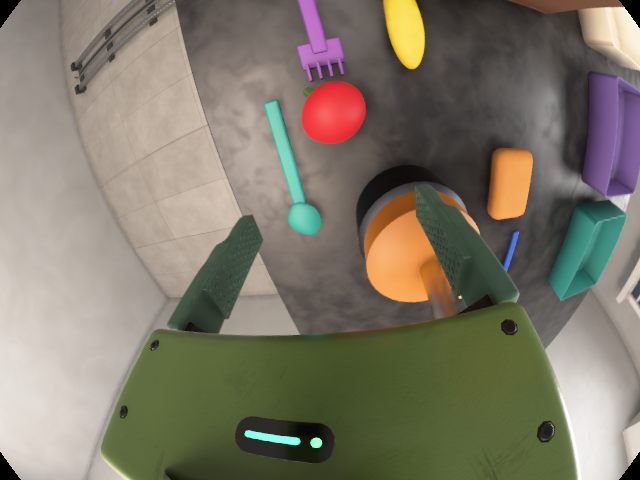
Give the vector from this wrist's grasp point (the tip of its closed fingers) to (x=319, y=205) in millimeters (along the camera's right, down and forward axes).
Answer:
(-9, -24, 122)

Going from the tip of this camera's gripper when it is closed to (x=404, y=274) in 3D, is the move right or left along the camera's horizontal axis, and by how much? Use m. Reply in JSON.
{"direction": "right", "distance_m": 0.064}

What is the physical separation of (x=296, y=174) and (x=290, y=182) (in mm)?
12

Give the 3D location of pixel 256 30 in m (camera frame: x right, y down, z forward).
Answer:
(-0.063, -0.208, 0.156)

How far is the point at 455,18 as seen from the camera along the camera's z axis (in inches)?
4.95

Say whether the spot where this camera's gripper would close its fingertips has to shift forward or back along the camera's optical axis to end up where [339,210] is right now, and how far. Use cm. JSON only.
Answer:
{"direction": "forward", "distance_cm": 12.4}

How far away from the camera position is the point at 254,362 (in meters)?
0.04

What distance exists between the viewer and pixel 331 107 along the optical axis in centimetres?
15.8

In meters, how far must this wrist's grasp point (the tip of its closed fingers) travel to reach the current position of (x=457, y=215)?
0.08

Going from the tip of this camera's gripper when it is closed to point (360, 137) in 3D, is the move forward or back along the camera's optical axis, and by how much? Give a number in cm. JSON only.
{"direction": "forward", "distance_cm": 7.3}

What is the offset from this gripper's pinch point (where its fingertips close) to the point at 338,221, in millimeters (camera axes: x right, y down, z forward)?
(14, -6, 132)

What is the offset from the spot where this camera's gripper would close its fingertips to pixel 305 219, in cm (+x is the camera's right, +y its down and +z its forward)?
(-2.5, -0.7, 12.1)

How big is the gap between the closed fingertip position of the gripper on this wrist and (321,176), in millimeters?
115

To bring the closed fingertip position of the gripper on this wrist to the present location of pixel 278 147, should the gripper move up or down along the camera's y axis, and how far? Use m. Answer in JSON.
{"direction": "up", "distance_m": 0.080}

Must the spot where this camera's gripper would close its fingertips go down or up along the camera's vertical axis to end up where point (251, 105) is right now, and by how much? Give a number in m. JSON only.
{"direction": "up", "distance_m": 0.123}

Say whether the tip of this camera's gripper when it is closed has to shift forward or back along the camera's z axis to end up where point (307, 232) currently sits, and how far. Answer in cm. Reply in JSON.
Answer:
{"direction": "forward", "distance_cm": 13.2}

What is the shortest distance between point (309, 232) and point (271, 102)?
6.06 inches

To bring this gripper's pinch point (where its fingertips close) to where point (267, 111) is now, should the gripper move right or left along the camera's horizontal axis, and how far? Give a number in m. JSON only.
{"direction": "left", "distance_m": 0.061}

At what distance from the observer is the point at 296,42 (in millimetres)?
165
